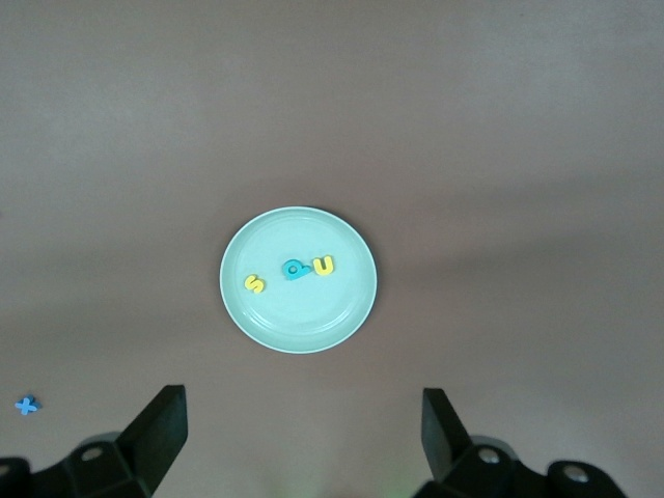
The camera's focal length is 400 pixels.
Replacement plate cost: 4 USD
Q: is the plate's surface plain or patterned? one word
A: Plain
Q: distance from camera to the surface at (637,376)? Round it.
A: about 58 cm
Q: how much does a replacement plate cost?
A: 4 USD
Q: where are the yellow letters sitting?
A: They are on the plate.
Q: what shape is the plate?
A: The plate is round.
